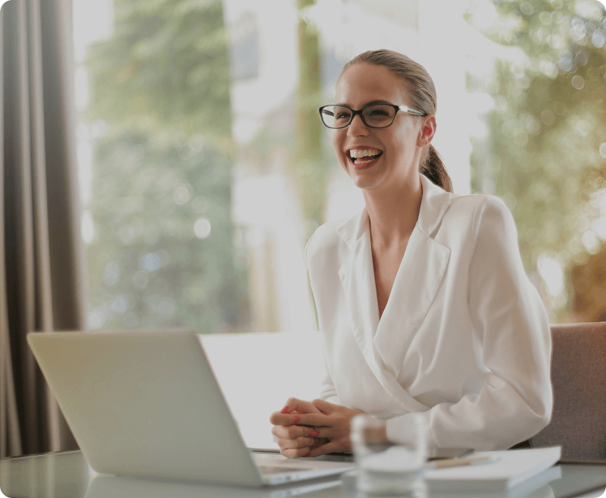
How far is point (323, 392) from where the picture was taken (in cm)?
156

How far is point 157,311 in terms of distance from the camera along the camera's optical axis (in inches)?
133

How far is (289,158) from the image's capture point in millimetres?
3260

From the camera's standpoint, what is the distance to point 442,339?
130cm

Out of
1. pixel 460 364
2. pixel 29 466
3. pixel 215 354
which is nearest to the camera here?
pixel 29 466

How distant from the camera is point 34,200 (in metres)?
2.41

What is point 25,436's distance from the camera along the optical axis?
232 cm

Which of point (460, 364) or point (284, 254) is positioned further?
point (284, 254)

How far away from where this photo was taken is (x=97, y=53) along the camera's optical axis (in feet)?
11.4

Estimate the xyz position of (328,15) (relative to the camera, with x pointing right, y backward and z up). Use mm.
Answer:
(130, -3225, 1193)

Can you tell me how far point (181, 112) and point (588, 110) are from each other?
2064 mm

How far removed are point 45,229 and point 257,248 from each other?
1.16 m

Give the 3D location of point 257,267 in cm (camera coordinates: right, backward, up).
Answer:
(-24, -329, -9)

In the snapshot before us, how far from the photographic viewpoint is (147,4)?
3.47 meters

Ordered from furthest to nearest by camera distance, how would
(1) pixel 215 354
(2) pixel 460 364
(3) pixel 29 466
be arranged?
(1) pixel 215 354 > (2) pixel 460 364 > (3) pixel 29 466

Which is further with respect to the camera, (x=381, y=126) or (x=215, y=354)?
(x=215, y=354)

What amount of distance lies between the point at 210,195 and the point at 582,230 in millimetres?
1876

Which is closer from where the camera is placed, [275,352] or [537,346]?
[537,346]

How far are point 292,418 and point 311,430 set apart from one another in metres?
0.04

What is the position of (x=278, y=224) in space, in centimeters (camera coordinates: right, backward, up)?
(-13, -325, 12)

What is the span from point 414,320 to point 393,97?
0.51 metres

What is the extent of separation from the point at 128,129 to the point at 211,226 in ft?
2.32

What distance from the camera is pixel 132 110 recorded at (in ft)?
11.3
